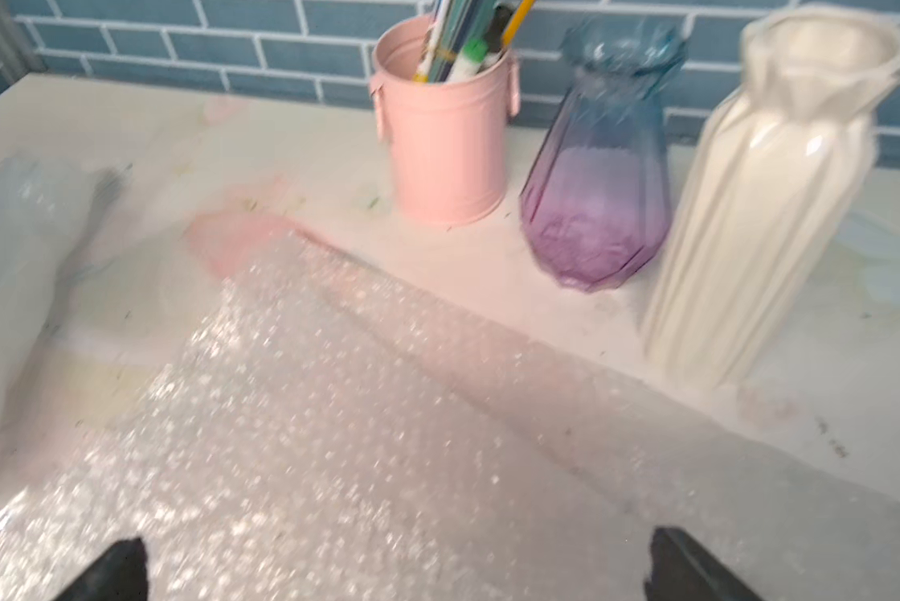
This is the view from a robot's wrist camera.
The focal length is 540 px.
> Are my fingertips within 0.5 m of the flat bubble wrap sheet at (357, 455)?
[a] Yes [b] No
a
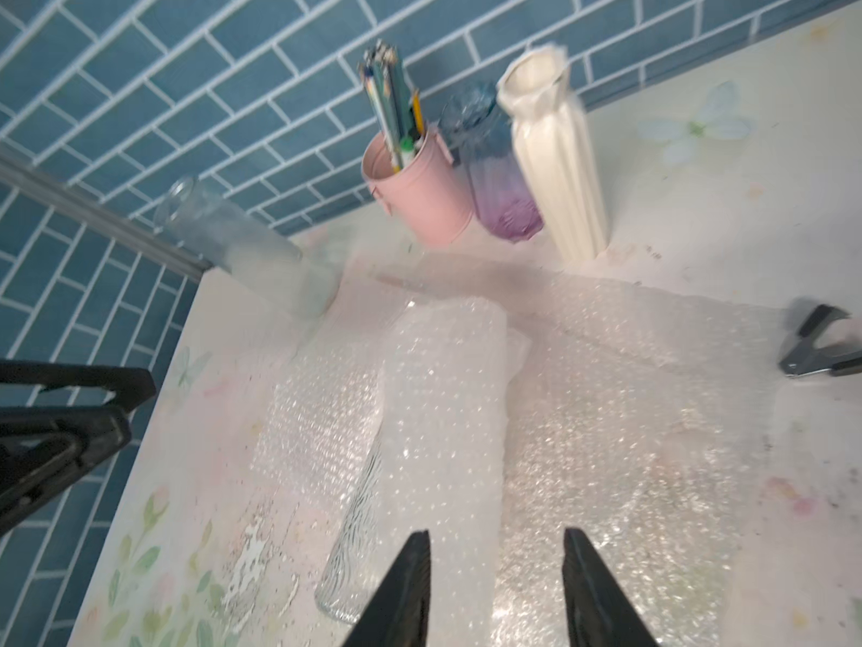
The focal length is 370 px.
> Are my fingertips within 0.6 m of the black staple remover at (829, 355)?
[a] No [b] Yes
b
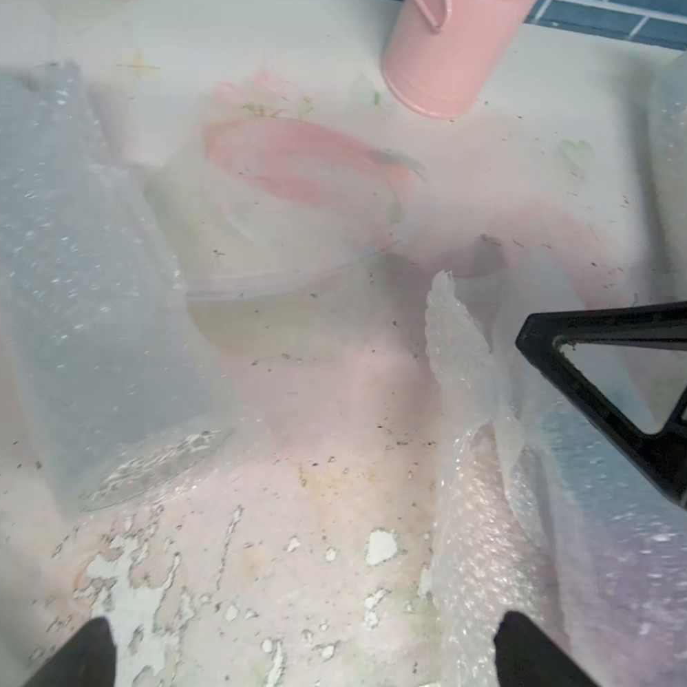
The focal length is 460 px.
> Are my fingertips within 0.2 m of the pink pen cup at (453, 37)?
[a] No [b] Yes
a
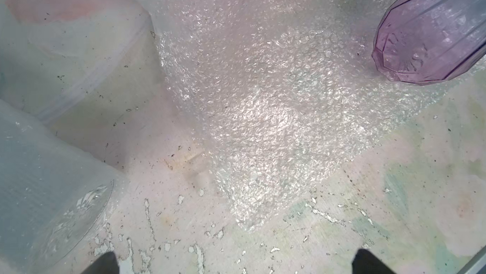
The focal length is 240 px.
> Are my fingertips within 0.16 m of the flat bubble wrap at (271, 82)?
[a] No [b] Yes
a
